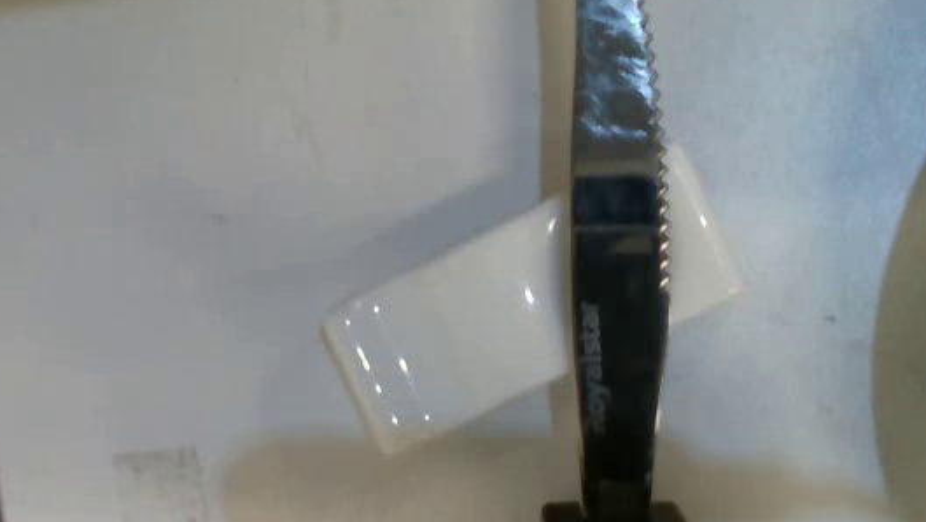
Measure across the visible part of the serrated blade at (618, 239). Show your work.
Physical size ~ 1.4 cm
Edges: (573, 240), (666, 238)
Size in pixels = sqrt((666 - 573)**2 + (240 - 238)**2) = 93 px
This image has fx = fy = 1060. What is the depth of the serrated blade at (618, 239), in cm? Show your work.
Distance = focal length * physical size / size in pixels = 1060 * 1.4 / 93 = 16.0 cm
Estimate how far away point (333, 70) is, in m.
0.211
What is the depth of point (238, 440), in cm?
22.1
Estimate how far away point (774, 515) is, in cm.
20.5
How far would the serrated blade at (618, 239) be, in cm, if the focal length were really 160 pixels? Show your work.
Distance = focal length * physical size / size in pixels = 160 * 1.4 / 93 = 2.4 cm
